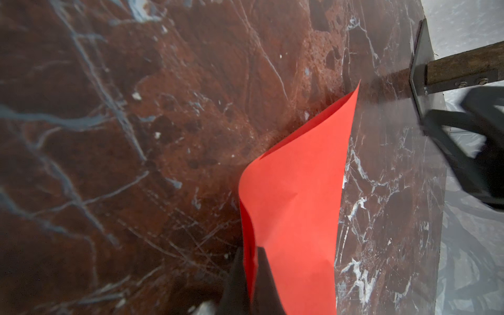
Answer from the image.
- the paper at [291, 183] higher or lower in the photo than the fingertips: Higher.
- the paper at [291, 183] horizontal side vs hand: Right.
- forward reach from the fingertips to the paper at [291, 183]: 3 cm.
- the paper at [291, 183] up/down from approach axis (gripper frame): 2 cm up.
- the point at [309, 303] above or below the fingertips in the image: Below.
